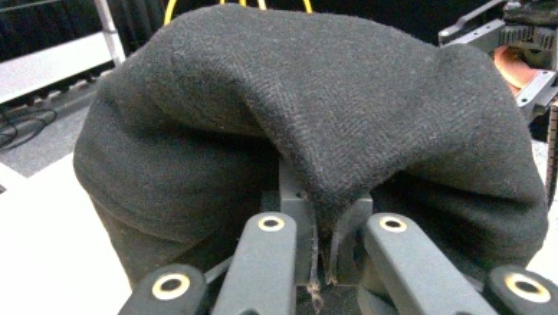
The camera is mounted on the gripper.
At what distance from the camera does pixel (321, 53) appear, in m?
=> 0.080 m
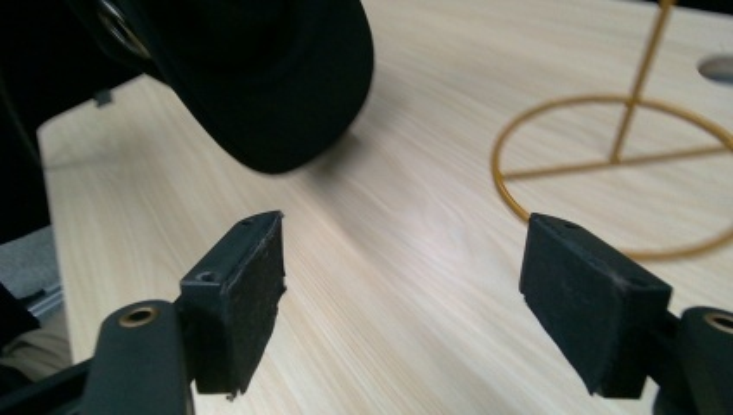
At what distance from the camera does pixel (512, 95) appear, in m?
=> 0.335 m
